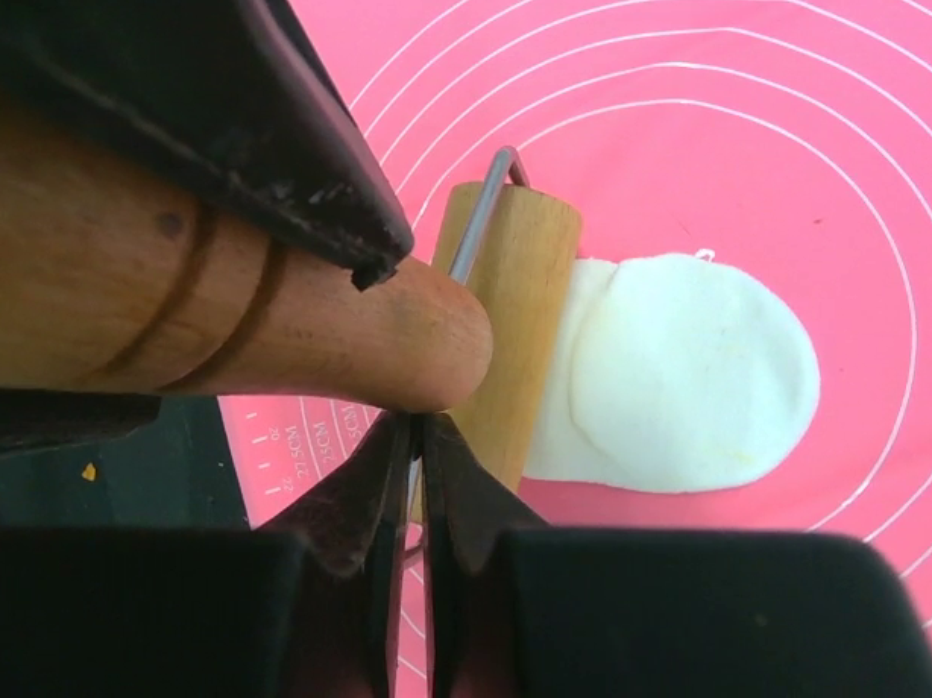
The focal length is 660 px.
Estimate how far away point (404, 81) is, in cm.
23.9
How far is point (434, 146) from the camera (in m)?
0.233
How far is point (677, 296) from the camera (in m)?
0.201
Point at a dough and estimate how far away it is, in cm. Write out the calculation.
Pixel: (683, 378)
Edge pixels: (665, 491), (693, 258)
Span in pixels = √((693 − 665)² + (491 − 258)²) = 235 px
Real span ≈ 7.1 cm
Distance = focal length × real span ÷ span in pixels = 660 × 7.1 ÷ 235 = 19.9 cm
